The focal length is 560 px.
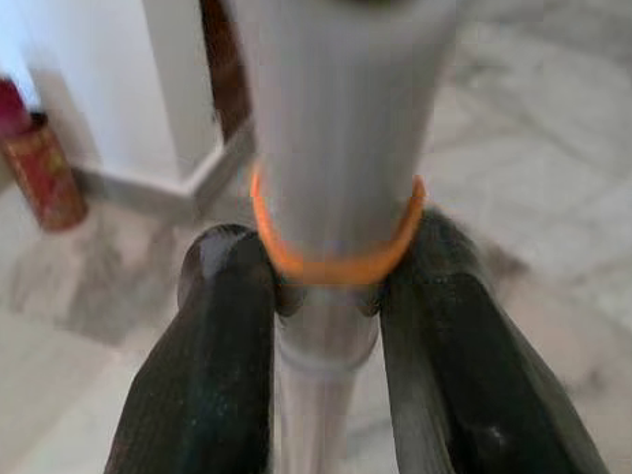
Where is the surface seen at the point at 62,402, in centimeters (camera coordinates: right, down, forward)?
(-40.2, 26.1, 87.2)

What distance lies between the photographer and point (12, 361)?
36.11 inches

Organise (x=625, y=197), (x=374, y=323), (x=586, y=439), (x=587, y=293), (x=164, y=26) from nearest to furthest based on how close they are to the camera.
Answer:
(x=586, y=439)
(x=374, y=323)
(x=164, y=26)
(x=587, y=293)
(x=625, y=197)

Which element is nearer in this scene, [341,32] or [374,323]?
[341,32]

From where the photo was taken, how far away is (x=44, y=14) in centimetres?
85.9

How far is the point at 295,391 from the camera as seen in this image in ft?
0.377

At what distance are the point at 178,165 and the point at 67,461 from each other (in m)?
0.515

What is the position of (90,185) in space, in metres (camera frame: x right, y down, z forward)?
(-0.472, -0.110, 1.144)

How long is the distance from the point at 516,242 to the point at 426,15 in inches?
41.53

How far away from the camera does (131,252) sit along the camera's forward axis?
1.066 meters

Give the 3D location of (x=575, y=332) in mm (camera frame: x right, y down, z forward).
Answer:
(422, 155, 938)

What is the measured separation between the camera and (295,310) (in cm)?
9.2

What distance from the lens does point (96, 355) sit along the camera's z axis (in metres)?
0.918

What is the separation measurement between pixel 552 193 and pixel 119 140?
0.866 metres

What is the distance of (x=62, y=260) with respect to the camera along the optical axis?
41.65 inches

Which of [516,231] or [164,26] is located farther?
[516,231]

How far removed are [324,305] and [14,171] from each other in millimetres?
1073

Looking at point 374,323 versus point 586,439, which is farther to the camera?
point 374,323

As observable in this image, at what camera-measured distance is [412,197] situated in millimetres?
79

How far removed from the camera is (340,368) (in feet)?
0.358

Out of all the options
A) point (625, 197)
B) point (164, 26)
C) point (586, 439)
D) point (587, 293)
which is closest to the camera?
point (586, 439)

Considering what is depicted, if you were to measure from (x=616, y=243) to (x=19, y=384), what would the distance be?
1077 millimetres

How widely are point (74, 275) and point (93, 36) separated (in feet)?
1.443
